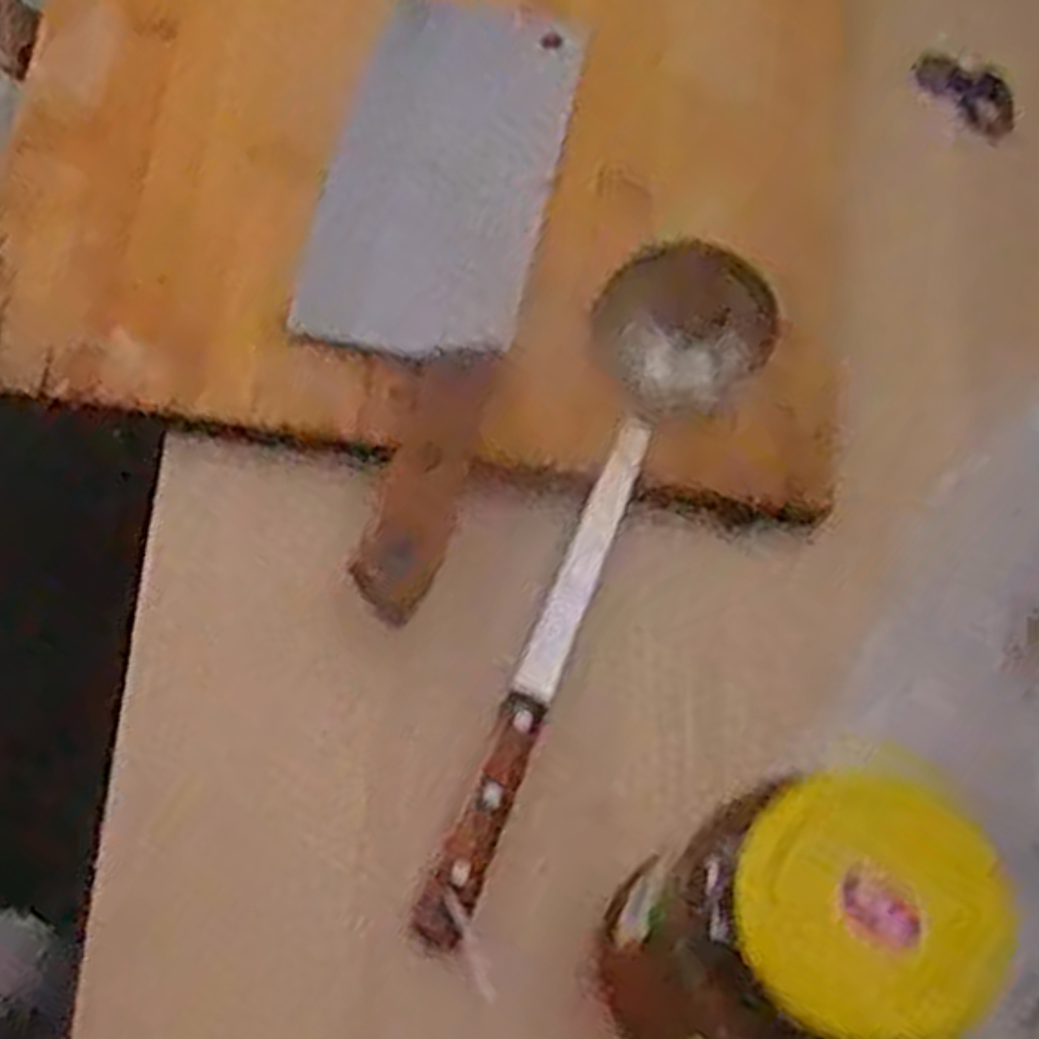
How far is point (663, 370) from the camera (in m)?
0.508
